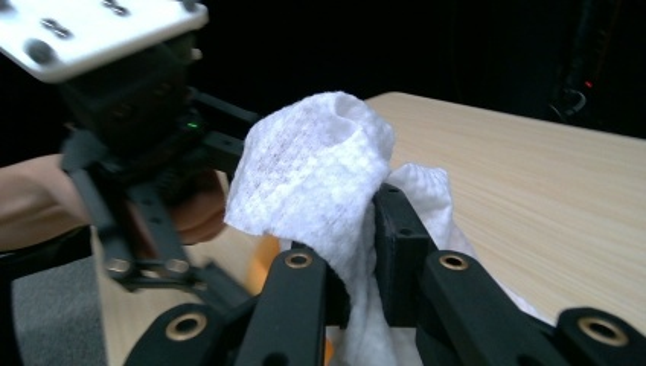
What's the camera depth reading for the spot at pixel (428,176)?
Options: 32.3cm | 15.0cm | 10.3cm | 22.0cm
10.3cm

Can you estimate how far the spot at pixel (136,81) is from the spot at pixel (518,215)?
Options: 33.1cm | 54.2cm | 88.9cm | 20.2cm
33.1cm

Estimate depth: the spot at pixel (556,67).
Options: 145.2cm | 66.0cm
145.2cm

